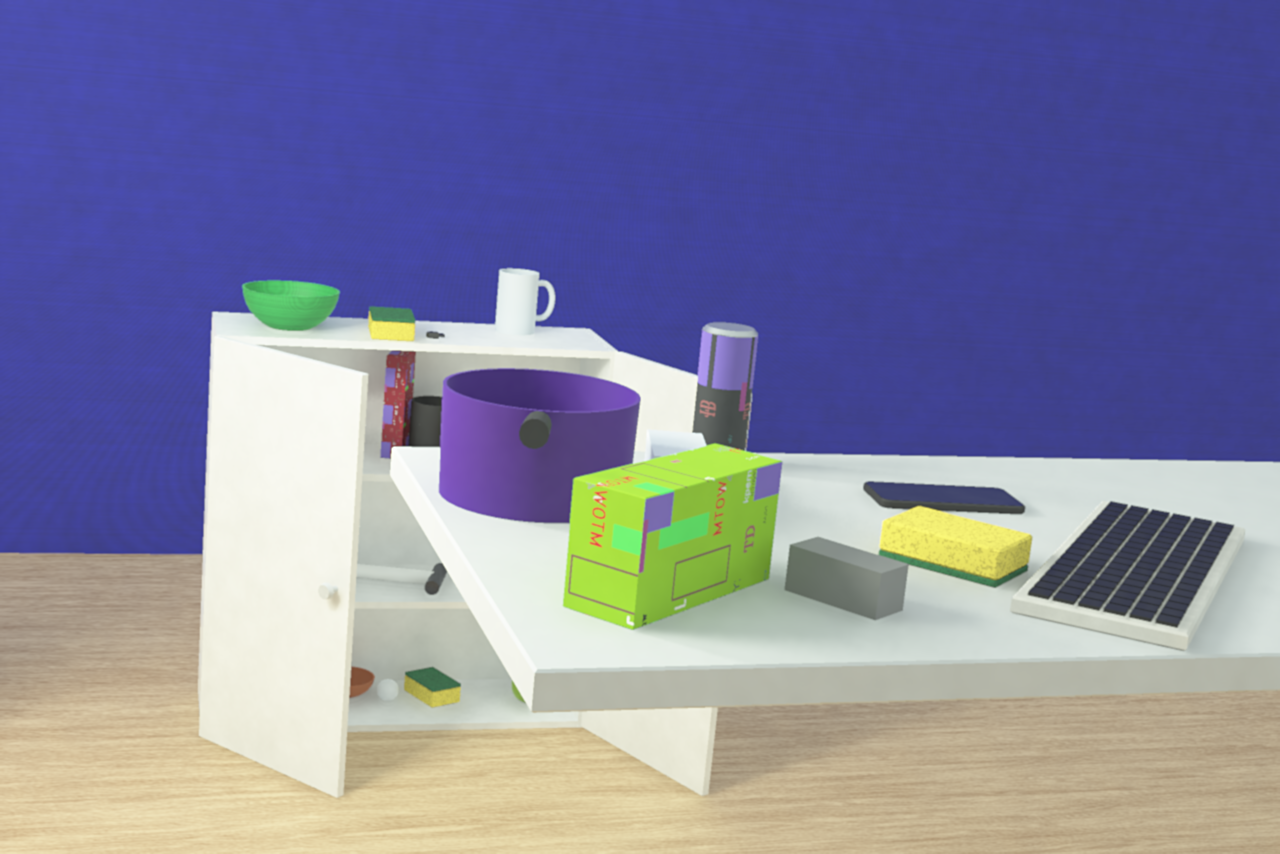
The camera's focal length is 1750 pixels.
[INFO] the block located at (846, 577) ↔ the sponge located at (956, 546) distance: 0.15 metres.
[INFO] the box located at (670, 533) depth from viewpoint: 1.22 metres.
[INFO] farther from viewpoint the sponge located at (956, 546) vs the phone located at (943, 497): The phone.
